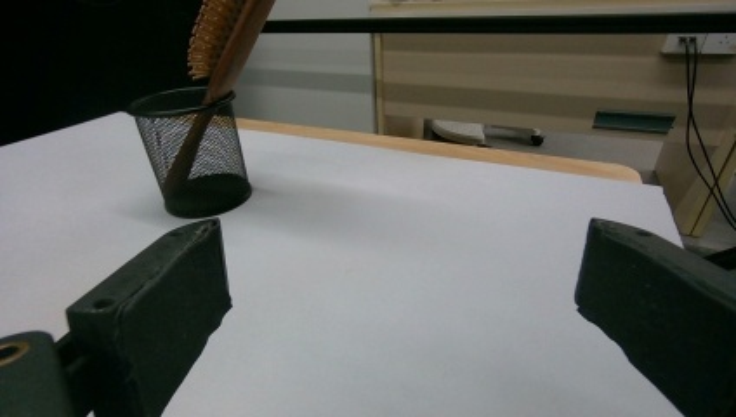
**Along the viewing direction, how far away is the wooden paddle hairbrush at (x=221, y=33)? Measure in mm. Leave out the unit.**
294

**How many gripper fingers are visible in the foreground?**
There are two gripper fingers visible.

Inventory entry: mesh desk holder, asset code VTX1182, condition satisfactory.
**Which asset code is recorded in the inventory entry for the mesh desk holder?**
VTX1182

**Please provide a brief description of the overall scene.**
A hairbrush stands in a mesh holder on an otherwise largely empty tabletop. Gripper fingers extend into the foreground from the sides of the view. Furniture and hanging cables are visible in the background.

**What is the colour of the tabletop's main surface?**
White

